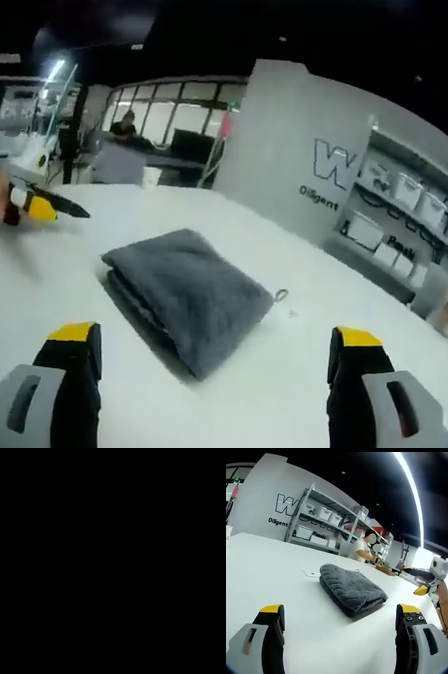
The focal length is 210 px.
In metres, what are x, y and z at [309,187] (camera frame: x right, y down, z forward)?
(1.076, -0.461, 2.436)

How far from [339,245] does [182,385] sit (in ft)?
8.192

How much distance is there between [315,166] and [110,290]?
102.77 inches

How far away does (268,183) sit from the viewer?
2.647 meters

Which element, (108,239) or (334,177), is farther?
(334,177)

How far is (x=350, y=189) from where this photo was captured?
5.357 ft

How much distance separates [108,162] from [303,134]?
257.8cm

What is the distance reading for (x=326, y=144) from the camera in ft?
7.381

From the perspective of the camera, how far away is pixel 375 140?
5.469 ft

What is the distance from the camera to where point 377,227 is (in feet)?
5.617

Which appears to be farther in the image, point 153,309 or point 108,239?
point 108,239

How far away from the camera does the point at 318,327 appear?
35.2cm

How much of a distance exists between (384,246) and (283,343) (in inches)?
80.06

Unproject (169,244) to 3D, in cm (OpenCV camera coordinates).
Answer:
(-8.7, 3.3, 32.9)

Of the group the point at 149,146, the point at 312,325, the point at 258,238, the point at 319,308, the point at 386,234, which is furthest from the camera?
the point at 149,146

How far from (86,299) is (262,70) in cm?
321.8

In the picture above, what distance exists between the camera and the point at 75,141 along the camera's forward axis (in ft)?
1.794

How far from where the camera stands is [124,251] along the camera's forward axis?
0.900 feet

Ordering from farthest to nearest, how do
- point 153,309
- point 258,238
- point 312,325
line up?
1. point 258,238
2. point 312,325
3. point 153,309

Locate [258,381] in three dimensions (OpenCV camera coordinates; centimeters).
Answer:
(4.8, 19.9, 20.7)

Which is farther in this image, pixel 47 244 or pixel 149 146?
pixel 149 146

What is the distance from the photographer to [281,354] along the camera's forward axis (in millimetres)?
264

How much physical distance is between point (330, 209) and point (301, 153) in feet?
2.616
